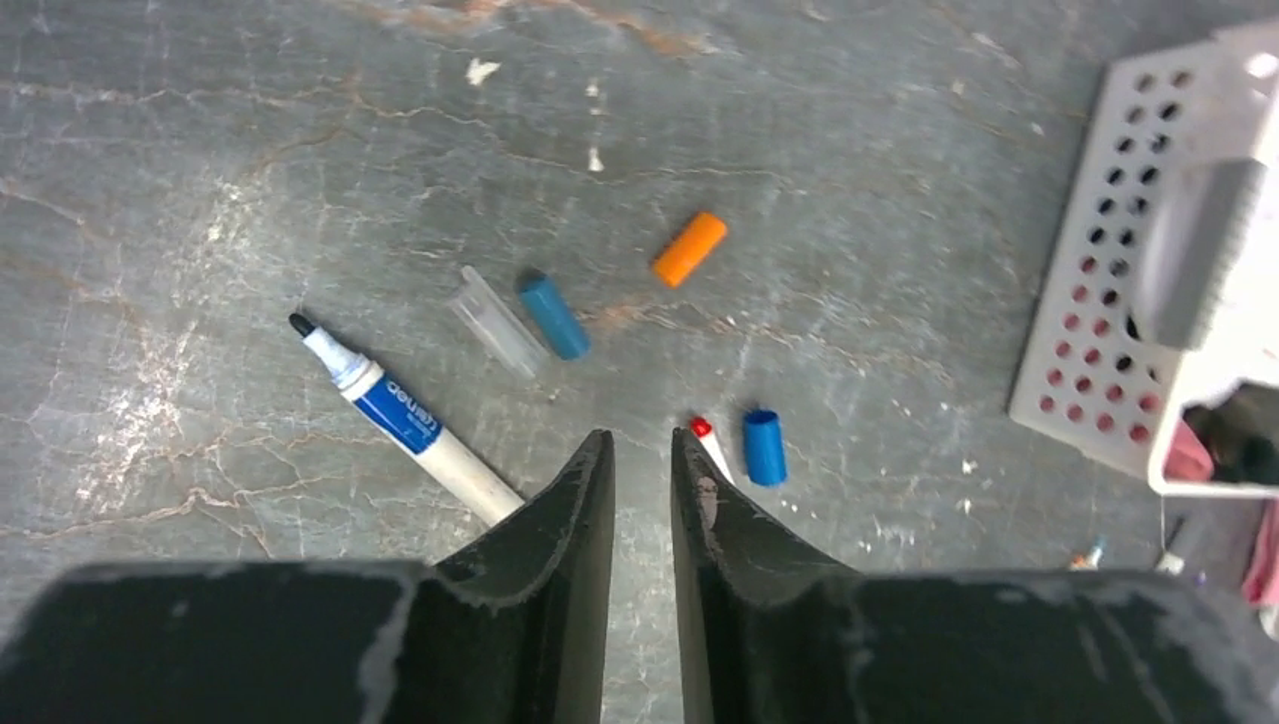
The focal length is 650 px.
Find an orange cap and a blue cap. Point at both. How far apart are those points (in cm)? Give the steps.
Orange cap: at (703, 233), depth ≈ 24.6 cm
Blue cap: at (765, 456), depth ≈ 28.1 cm
Gap across the image ≈ 9.4 cm
Depth gap = 28.1 - 24.6 = 3.5 cm
Distance = sqrt(gap across the image^2 + depth gap^2) = sqrt(9.4^2 + 3.5^2) = 10.0 cm
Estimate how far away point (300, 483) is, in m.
0.216
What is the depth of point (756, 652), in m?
0.048
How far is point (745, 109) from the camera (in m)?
0.251
